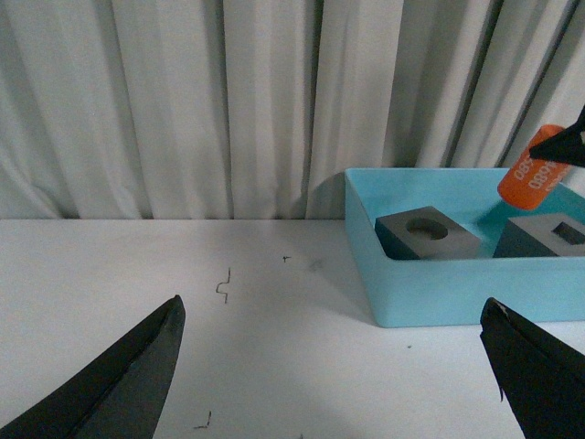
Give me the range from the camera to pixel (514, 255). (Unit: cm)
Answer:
46.5 cm
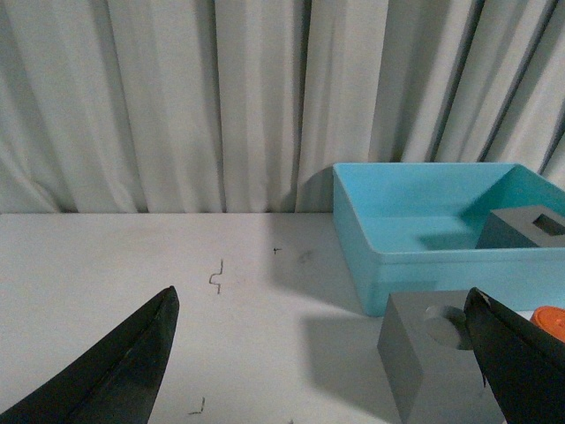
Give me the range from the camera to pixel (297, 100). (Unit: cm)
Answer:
51.1 cm
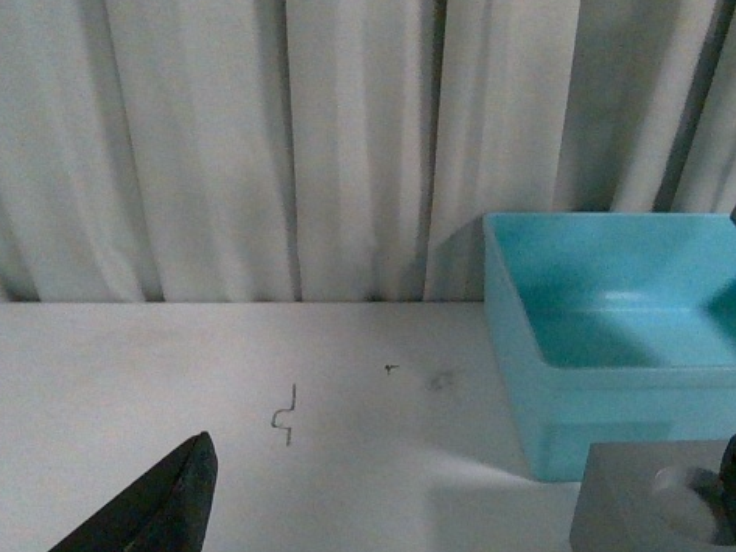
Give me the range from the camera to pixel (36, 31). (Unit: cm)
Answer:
47.8 cm
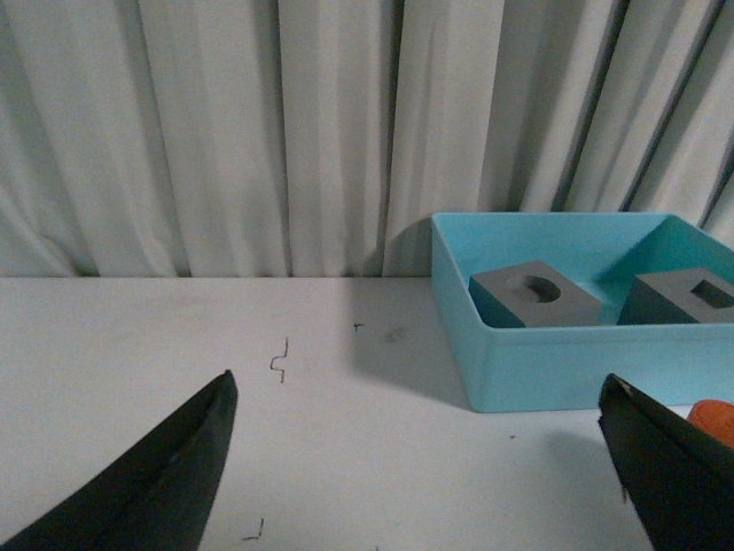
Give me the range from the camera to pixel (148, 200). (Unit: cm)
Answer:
54.6 cm
